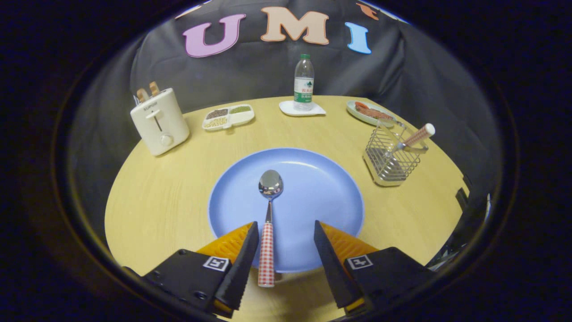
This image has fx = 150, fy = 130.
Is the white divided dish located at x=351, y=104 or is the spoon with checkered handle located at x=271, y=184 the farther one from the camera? white divided dish
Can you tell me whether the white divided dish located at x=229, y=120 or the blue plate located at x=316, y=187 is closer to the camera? blue plate
